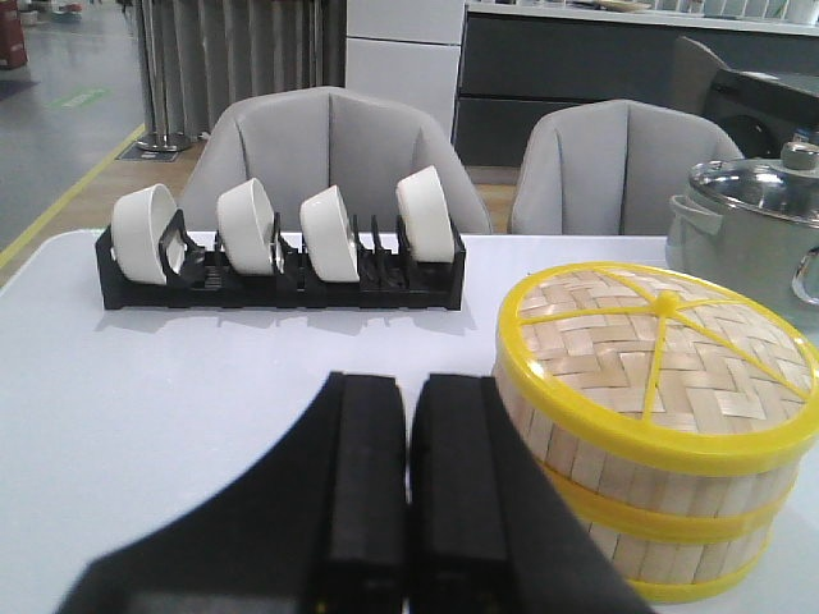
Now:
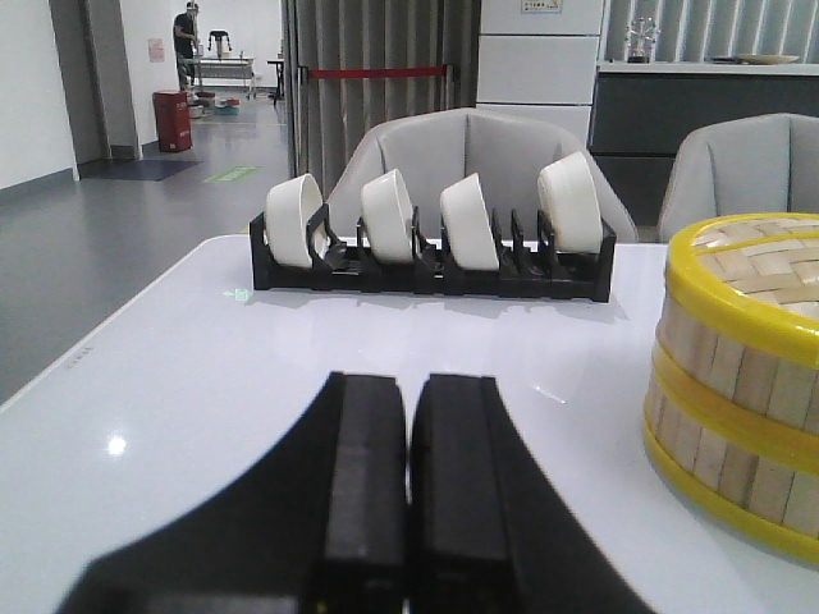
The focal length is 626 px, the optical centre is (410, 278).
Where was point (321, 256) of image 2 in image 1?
[177, 271]
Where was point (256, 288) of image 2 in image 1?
[107, 308]
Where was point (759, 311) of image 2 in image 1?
[564, 396]
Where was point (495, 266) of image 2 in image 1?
[356, 279]
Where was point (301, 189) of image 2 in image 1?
[151, 200]
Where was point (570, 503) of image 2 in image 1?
hidden
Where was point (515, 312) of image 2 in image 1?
[375, 326]
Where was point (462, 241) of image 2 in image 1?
[323, 256]
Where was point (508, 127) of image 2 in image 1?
[371, 110]
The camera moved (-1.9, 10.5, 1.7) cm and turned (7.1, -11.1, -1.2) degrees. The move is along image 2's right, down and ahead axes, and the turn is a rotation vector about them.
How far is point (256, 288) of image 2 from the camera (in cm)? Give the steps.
Match in image 1: (107, 308)
Lens distortion: small
With the camera's turn undone = (107, 308) rotated by (-7.1, 11.1, 1.2) degrees = (241, 377)
Parallax in y = 377 - 288 = 89 px
Pixels from centre = 377 - 278 = 99 px
Depth = (focal length * move down - pixels from centre * move ahead) / parallax = (626 * 10.5 - 99 * 1.7) / 89 = (6573 - 168.3) / 89 = 6404.7 / 89 = 72.0 cm
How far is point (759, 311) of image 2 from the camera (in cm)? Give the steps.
Match in image 1: (564, 396)
Lens distortion: small
With the camera's turn undone = (564, 396) rotated by (-7.1, 11.1, 1.2) degrees = (705, 496)
Parallax in y = 496 - 311 = 185 px
Pixels from centre = 496 - 278 = 218 px
Depth = (focal length * move down - pixels from centre * move ahead) / parallax = (626 * 10.5 - 218 * 1.7) / 185 = (6573 - 370.6) / 185 = 6202.4 / 185 = 33.5 cm
